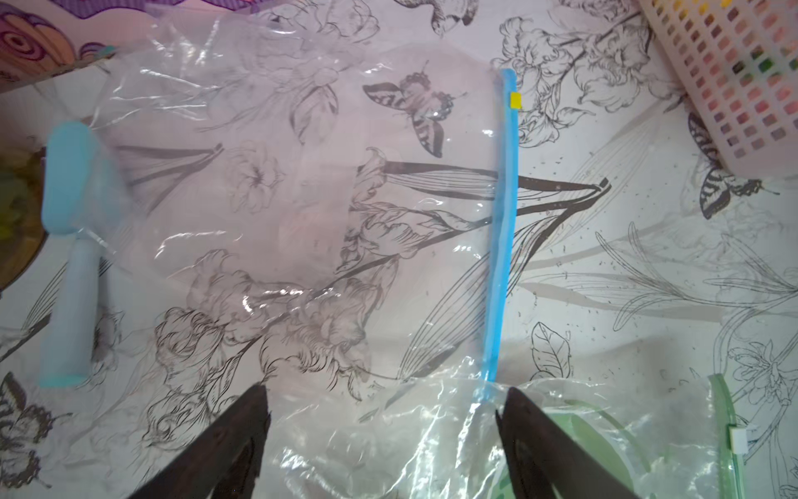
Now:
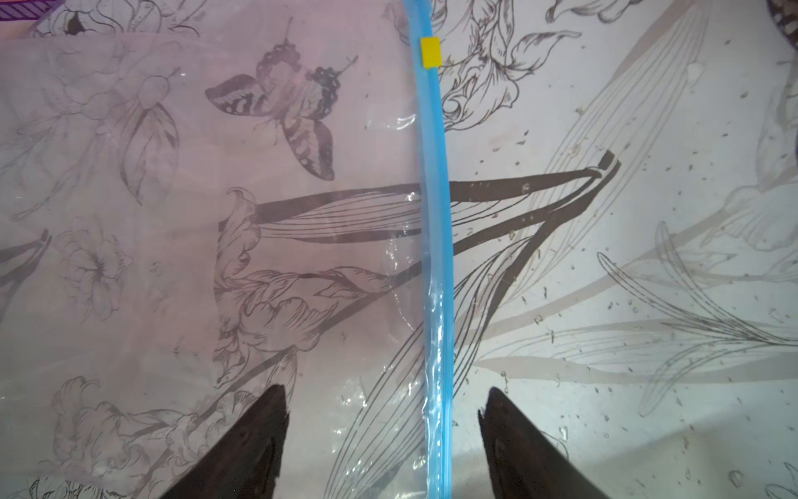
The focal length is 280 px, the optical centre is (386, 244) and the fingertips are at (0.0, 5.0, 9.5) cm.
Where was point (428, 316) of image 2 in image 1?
[494, 248]
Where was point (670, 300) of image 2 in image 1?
[634, 266]
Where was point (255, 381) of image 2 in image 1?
[365, 273]
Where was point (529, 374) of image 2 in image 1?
[550, 295]
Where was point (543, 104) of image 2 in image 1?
[572, 145]
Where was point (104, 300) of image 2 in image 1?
[257, 199]
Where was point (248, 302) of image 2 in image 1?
[370, 220]
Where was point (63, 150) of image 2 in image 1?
[248, 95]
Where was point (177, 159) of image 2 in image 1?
[335, 121]
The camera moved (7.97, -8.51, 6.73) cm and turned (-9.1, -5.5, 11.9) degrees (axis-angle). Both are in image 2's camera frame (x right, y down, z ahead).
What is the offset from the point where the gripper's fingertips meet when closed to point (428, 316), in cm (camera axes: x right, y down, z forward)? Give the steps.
In image 1: (494, 248)
Lens distortion: small
With the camera's turn undone = (494, 248) rotated by (9.1, 5.5, -11.9) degrees = (522, 176)
Shift in y = 176 - 316 = -140 px
Pixels from centre = 176 - 244 = -68 px
Depth = (focal length * move down - pixels from centre * move ahead) / shift = (280 * (-8.51) - (-68) * 6.73) / (-140) = (-2382.8 - (-457.64)) / (-140) = -1925.16 / (-140) = 13.8 cm
Right of the camera: about 2.1 cm
Down from the camera: about 3.3 cm
Offset = (right, down, depth) - fingertips = (2.1, 3.3, 13.8) - (0.0, 5.0, 9.5) = (2.1, -1.7, 4.3) cm
Is that point where the fingertips would close? no
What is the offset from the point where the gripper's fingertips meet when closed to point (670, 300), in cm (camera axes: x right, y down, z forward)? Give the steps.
In image 1: (634, 266)
Lens distortion: small
With the camera's turn undone = (634, 266) rotated by (9.1, 5.5, -11.9) degrees = (685, 161)
Shift in y = 161 - 300 = -139 px
Pixels from centre = 161 - 244 = -83 px
Depth = (focal length * move down - pixels from centre * move ahead) / shift = (280 * (-8.51) - (-83) * 6.73) / (-139) = (-2382.8 - (-558.59)) / (-139) = -1824.21 / (-139) = 13.1 cm
Right of the camera: about 13.4 cm
Down from the camera: about 2.5 cm
Offset = (right, down, depth) - fingertips = (13.4, 2.5, 13.1) - (0.0, 5.0, 9.5) = (13.4, -2.5, 3.6) cm
Is that point where the fingertips would close? no
